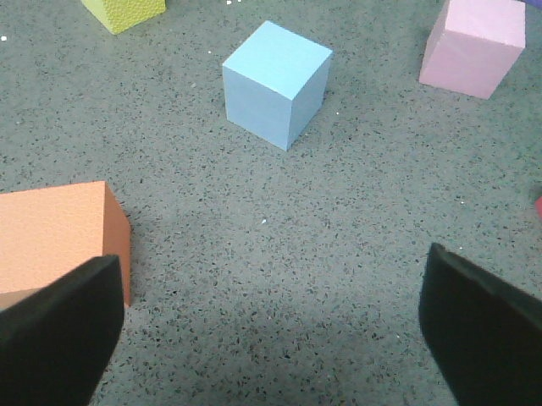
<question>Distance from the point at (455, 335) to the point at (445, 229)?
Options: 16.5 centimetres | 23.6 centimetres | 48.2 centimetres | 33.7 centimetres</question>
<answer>23.6 centimetres</answer>
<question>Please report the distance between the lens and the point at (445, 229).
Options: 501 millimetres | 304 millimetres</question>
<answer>304 millimetres</answer>
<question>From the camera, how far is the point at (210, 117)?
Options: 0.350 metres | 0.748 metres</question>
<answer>0.350 metres</answer>
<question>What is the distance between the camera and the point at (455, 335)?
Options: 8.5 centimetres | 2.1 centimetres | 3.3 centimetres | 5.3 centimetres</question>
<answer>8.5 centimetres</answer>
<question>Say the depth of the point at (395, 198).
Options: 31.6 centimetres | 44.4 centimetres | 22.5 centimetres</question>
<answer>31.6 centimetres</answer>
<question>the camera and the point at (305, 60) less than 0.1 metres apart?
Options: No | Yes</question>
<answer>No</answer>
